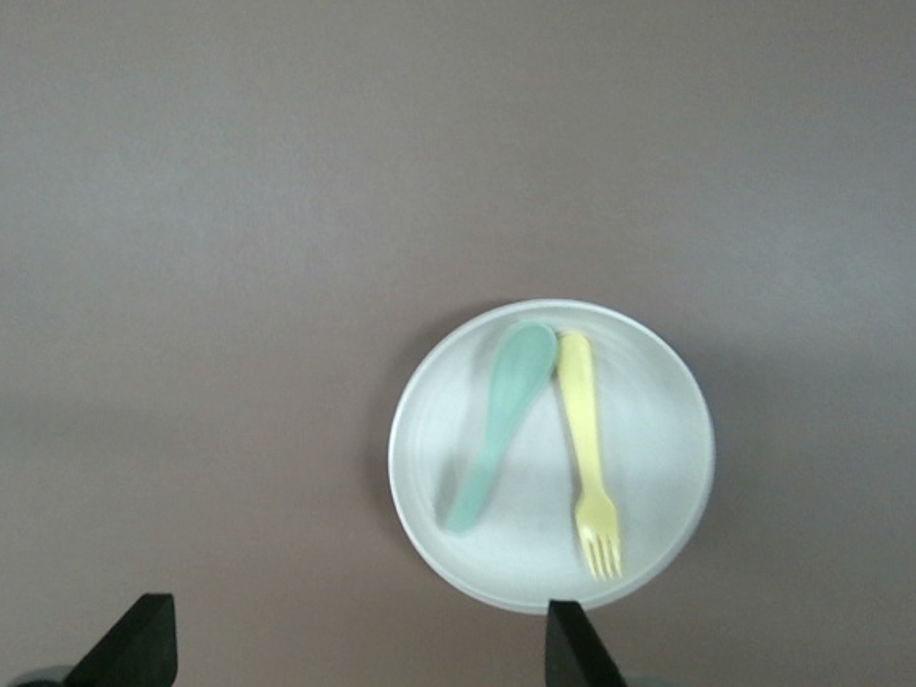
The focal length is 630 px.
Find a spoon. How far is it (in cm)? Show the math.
Location: (528, 348)
Edge pixels: (473, 525), (536, 321)
Apparent size = √((536 − 473)² + (525 − 321)²) = 214 px
Actual size ≈ 14.0 cm
Distance = focal length × actual size / apparent size = 630 × 14.0 / 214 = 41.2 cm
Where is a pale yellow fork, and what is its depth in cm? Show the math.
Location: (596, 510)
Edge pixels: (567, 334), (605, 576)
Apparent size = √((605 − 567)² + (576 − 334)²) = 245 px
Actual size ≈ 16.3 cm
Distance = focal length × actual size / apparent size = 630 × 16.3 / 245 = 41.9 cm
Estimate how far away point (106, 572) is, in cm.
43.5
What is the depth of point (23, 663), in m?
0.449
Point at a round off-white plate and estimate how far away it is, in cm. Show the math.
Location: (517, 561)
Edge pixels: (388, 457), (713, 457)
Apparent size = 713 − 388 = 325 px
Actual size ≈ 20.5 cm
Distance = focal length × actual size / apparent size = 630 × 20.5 / 325 = 39.7 cm
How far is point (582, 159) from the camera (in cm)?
38.0
